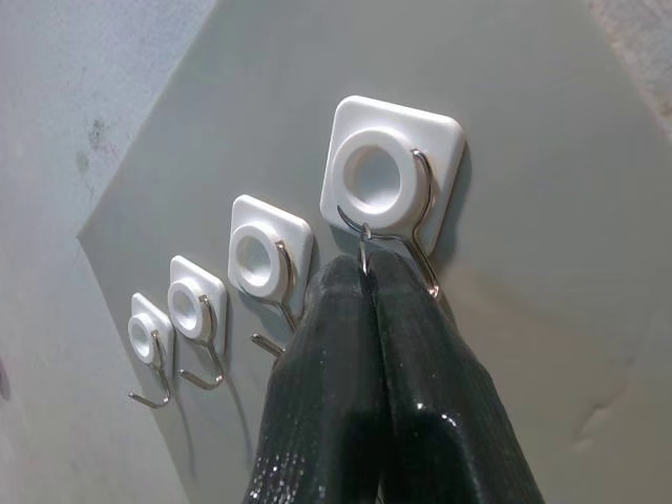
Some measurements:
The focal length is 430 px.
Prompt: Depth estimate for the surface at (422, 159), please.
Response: 11.2 cm.

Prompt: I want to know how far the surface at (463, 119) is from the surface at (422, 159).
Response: 1.5 cm.

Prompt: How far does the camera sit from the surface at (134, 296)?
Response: 24.0 cm.

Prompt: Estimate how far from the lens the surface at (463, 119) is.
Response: 11.1 cm.

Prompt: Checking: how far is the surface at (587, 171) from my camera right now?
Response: 9.8 cm.

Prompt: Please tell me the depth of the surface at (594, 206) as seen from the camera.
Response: 9.9 cm.

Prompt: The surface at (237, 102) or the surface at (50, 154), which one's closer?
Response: The surface at (237, 102).

